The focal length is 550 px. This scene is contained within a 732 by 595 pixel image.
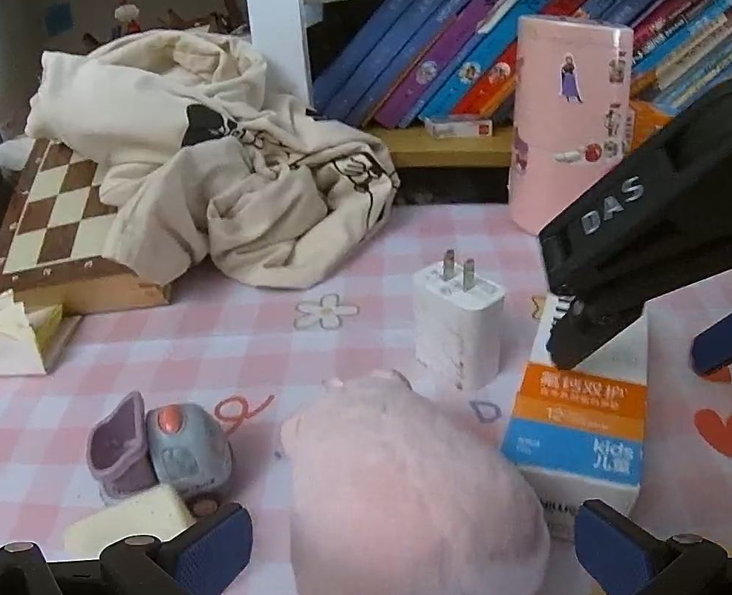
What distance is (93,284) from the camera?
1.123ft

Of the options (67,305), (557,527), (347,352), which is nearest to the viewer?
(557,527)

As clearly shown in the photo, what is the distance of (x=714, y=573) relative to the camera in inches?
2.74

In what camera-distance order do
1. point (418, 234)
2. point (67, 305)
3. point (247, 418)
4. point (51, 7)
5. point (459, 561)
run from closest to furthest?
point (459, 561) < point (247, 418) < point (67, 305) < point (418, 234) < point (51, 7)

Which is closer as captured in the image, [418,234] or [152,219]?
[152,219]

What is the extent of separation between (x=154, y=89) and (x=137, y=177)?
6.1cm

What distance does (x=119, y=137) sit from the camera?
0.330 meters

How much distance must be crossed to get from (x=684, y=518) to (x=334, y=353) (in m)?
0.200

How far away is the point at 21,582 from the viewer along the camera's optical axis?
7.4 centimetres

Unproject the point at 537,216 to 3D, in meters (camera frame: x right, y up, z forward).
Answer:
(0.126, 0.063, 0.398)

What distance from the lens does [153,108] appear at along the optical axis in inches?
13.14

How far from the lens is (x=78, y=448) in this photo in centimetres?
26.2

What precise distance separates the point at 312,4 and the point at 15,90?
1.529ft

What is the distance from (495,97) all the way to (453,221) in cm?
15.4

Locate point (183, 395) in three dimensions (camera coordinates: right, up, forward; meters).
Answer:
(-0.100, -0.051, 0.290)

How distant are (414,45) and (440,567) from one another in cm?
46.6

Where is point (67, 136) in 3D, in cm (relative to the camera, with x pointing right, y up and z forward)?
(-19.6, 11.1, 31.9)

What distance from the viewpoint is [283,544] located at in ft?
0.681

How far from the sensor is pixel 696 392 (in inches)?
10.09

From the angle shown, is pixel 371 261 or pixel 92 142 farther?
pixel 371 261

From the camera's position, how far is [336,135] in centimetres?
40.4

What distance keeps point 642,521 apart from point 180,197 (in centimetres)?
31.3

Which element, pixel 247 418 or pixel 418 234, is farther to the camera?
pixel 418 234
